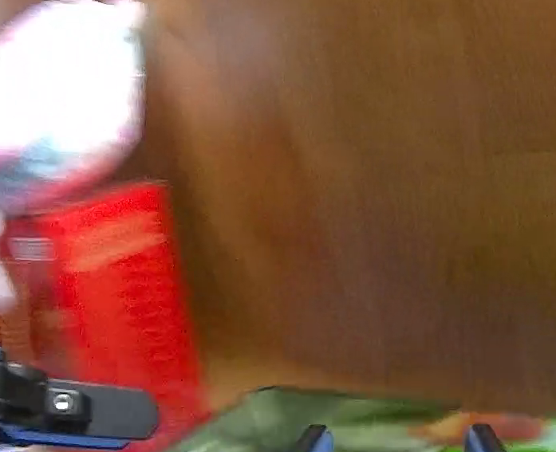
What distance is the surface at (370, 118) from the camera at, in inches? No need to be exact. 13 inches
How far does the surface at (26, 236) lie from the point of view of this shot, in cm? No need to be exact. 37 centimeters
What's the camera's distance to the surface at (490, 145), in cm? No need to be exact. 30 centimeters
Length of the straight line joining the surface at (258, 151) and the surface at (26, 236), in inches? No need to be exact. 6 inches
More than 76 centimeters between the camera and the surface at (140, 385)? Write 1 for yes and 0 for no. 0
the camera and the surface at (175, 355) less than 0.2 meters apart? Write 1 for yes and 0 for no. 0
